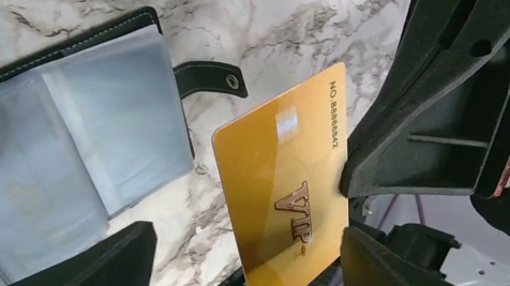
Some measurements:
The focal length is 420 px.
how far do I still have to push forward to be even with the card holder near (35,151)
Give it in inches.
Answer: Still 2.1 in.
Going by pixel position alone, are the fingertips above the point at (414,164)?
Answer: No.
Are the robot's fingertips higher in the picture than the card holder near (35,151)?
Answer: No.
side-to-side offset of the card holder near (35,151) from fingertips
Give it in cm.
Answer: It's 9.8 cm left.
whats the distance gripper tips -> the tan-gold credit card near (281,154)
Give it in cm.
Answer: About 3.6 cm.
